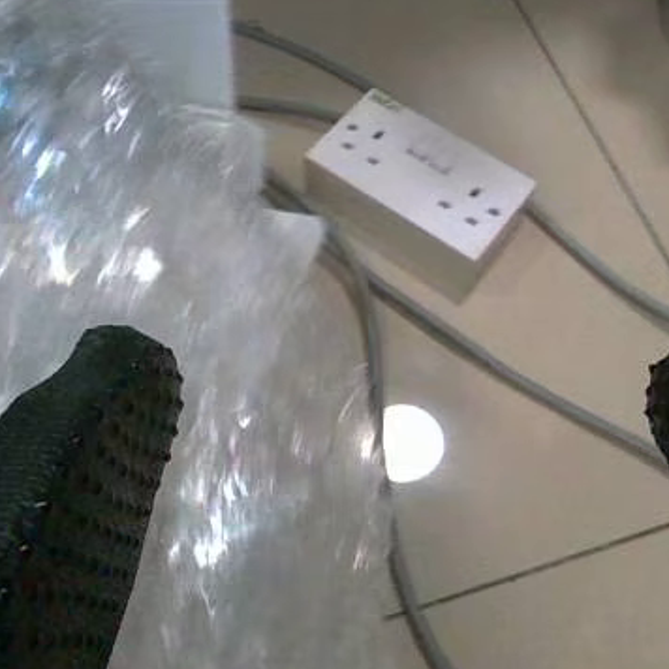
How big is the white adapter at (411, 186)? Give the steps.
Real size ≈ 14.3 cm
Edge pixels: (328, 132), (501, 245)
Size in pixels = sqrt((501 - 328)^2 + (245 - 132)^2) = 207 px
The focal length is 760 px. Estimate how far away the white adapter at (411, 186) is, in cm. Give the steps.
Distance = focal length * real size / size in pixels = 760 * 14.3 / 207 = 52.5 cm
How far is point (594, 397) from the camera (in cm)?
48.1
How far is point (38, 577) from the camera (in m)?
0.063
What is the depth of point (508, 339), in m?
0.498
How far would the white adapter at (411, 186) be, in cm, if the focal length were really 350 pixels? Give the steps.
Distance = focal length * real size / size in pixels = 350 * 14.3 / 207 = 24.2 cm
